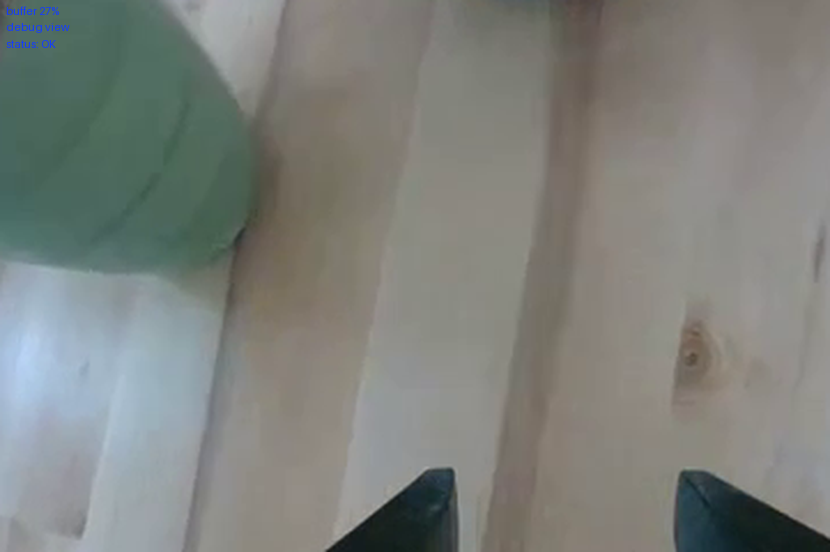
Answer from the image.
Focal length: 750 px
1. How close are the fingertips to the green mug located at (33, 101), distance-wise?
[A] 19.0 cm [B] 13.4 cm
B
